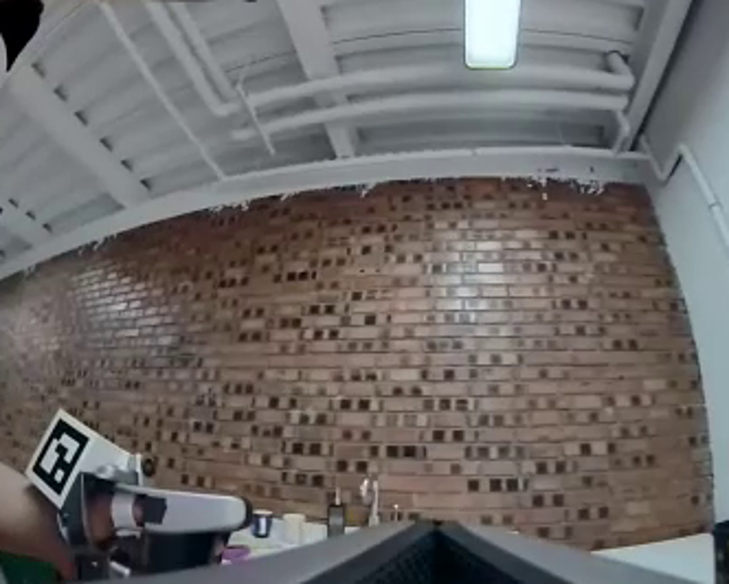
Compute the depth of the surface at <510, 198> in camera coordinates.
155 cm

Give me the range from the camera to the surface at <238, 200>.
206 cm

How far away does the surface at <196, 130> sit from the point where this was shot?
209 cm

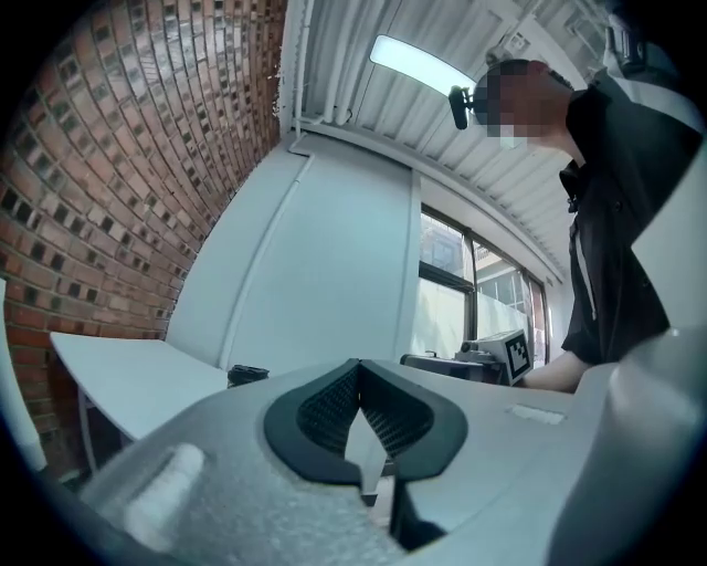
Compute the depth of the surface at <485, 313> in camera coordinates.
171 cm

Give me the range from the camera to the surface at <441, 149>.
141 cm

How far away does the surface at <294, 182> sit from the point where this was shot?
106 cm

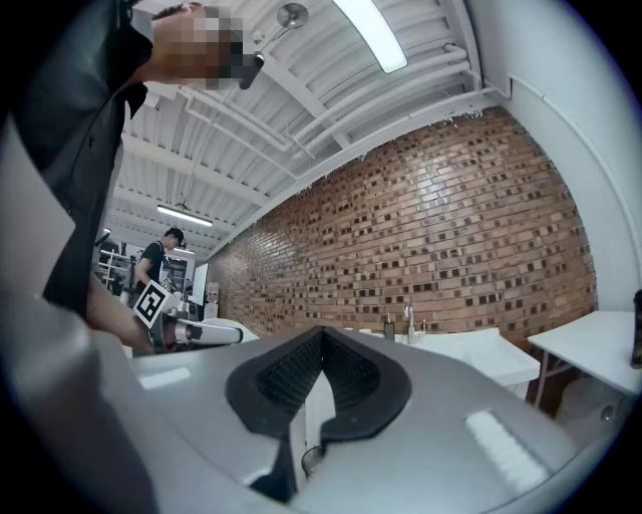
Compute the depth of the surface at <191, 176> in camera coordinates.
176 cm

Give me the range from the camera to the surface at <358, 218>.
127 cm

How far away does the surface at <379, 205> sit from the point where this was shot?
116 cm

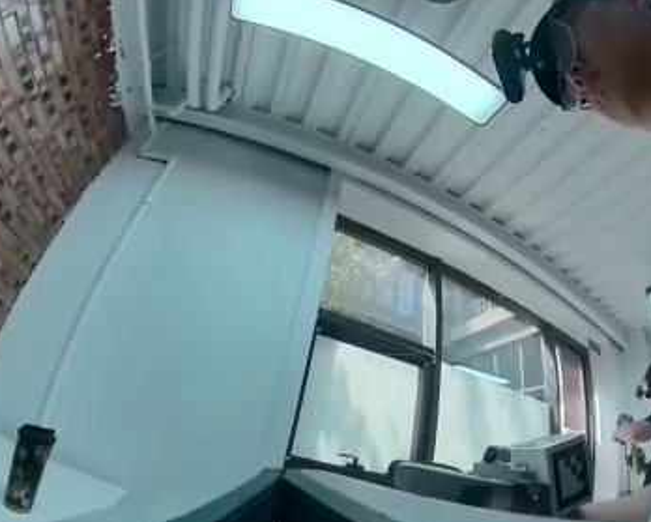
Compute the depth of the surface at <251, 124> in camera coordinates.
177 cm

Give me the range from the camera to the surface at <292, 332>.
125 cm

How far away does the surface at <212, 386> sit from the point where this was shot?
99 cm

